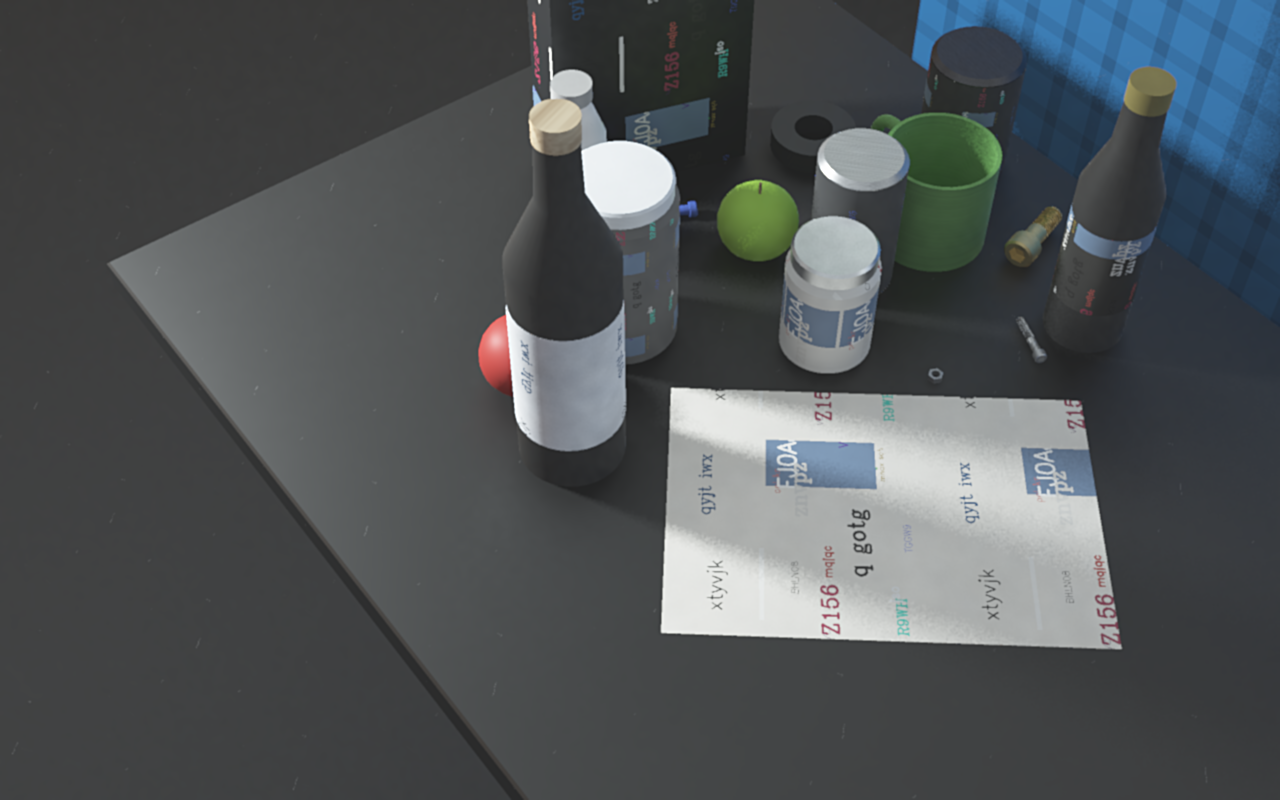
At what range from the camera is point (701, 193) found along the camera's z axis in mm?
1367

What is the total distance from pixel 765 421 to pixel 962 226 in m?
0.222

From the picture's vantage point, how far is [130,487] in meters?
2.260

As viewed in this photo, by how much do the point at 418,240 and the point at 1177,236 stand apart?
2.531 feet

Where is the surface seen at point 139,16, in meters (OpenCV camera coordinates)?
(-0.869, -0.666, 2.926)

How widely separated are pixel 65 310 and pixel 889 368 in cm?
160.4

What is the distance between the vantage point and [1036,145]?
69.19 inches

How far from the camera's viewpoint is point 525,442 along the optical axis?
45.72 inches

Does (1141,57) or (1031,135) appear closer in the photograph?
(1141,57)

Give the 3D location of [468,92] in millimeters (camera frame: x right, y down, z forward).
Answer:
(-284, -510, 2792)

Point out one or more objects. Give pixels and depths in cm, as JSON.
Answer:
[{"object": "jar", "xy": [830, 294], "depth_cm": 117.4}, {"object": "bottle", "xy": [1112, 222], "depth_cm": 115.4}]

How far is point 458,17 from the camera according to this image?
9.589 feet

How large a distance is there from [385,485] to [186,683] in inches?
39.70

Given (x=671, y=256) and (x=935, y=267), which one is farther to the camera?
(x=935, y=267)

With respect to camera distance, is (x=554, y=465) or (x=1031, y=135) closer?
(x=554, y=465)

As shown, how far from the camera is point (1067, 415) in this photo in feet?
3.982

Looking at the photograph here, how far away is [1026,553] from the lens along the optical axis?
1135mm

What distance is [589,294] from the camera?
1.034 meters
